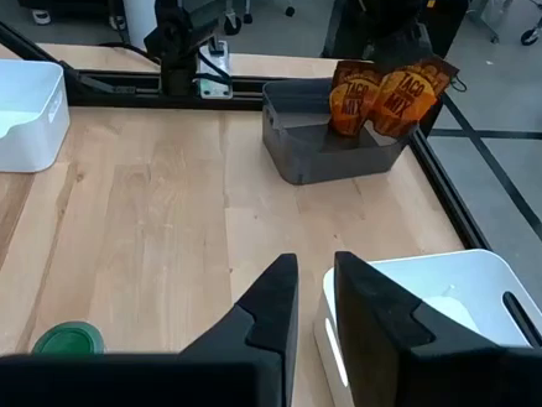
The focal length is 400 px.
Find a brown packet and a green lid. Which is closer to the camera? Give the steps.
Brown packet: pixel (355, 77), depth ≈ 54.7 cm
Green lid: pixel (72, 337), depth ≈ 26.8 cm
Compare the depths: 26.8 < 54.7
Answer: green lid
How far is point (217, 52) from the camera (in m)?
0.717
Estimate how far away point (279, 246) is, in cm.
47.5
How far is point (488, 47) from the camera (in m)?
3.070
